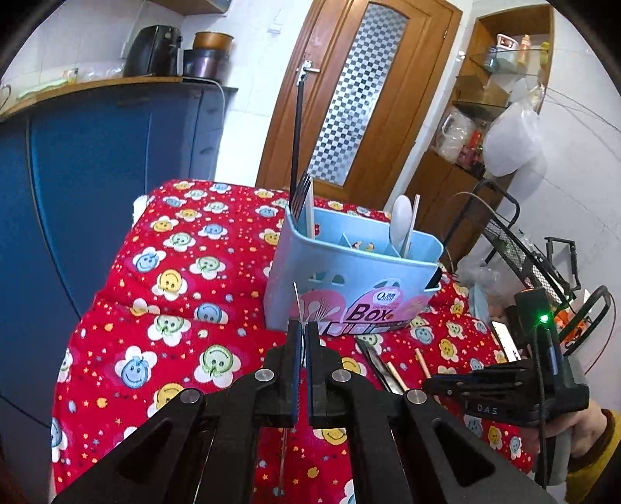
### Say whether point (365, 107) sits closer to the lens than point (500, 298) does. Write 1 for yes and 0 for no.
0

### Say whether point (254, 143) sits closer to the lens than point (105, 235) does. Write 1 for yes and 0 for no.
0

### Say whether point (398, 385) sits closer to the lens than point (228, 180) does. Write 1 for yes and 0 for no.
1

### Please tell me the depth of point (370, 153) as seen from the camera. Use centimeters. Round it. Digits only.
132

### What is the direct line distance between point (500, 298) and point (254, 143)? Use centimeters. Round it. Digits only.
146

### How far is it from point (398, 385) over to point (105, 235)? Use centimeters. Round it. Digits only.
82

